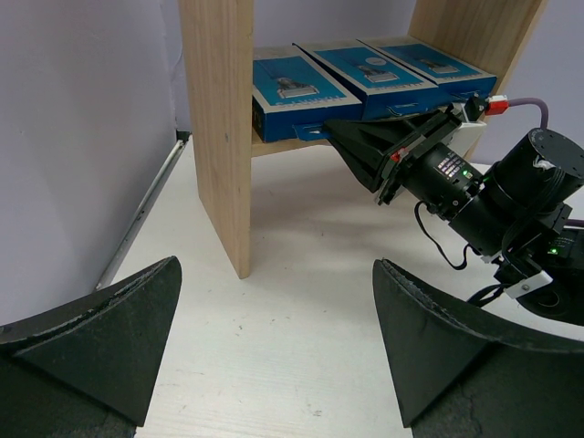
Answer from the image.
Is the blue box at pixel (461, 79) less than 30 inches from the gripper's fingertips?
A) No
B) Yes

B

